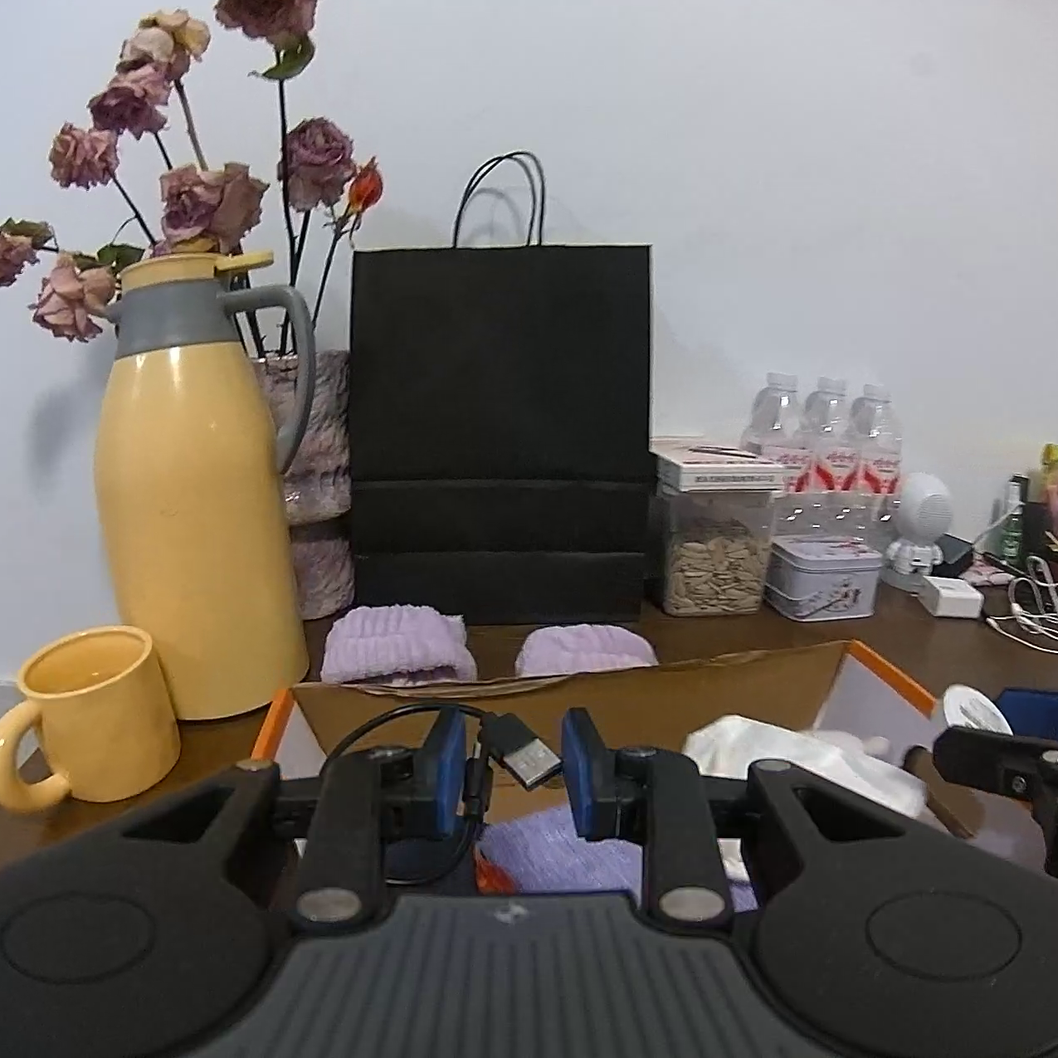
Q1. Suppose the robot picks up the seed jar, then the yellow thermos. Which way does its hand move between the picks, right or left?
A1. Left

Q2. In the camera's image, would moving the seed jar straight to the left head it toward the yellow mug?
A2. Yes

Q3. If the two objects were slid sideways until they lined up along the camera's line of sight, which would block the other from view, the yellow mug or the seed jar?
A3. The yellow mug

